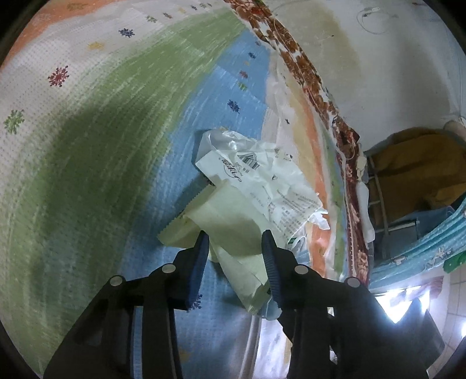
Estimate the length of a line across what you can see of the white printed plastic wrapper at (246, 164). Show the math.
Real span ~ 12.8 cm
Edges: (210, 130), (306, 221)
Span in pixels = sqrt((306 - 210)**2 + (221 - 130)**2) = 132 px
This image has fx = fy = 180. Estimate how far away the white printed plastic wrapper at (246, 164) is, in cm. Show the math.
Distance from the camera = focal length * real span / span in pixels = 180 * 12.8 / 132 = 17.5 cm
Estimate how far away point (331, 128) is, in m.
0.832
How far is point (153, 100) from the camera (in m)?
0.139
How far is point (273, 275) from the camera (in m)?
0.086
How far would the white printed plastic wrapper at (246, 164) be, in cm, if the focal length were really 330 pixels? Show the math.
Distance from the camera = focal length * real span / span in pixels = 330 * 12.8 / 132 = 32.0 cm
